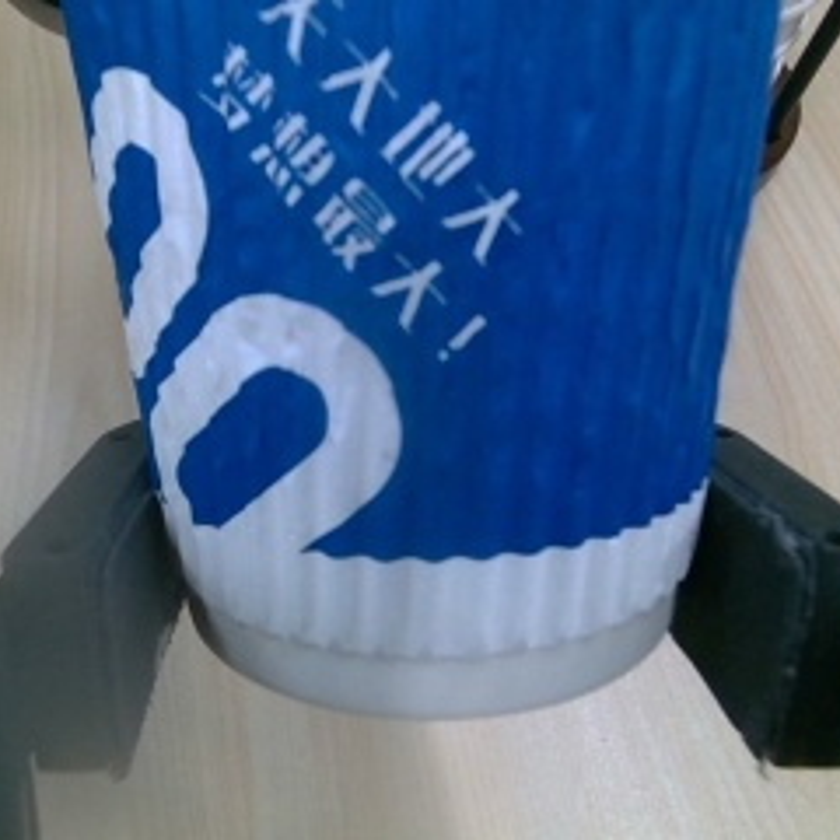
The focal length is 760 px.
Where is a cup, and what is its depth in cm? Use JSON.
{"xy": [425, 187], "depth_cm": 5.5}
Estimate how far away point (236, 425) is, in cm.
6.6
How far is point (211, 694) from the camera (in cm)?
18.2
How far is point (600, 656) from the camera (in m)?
0.074
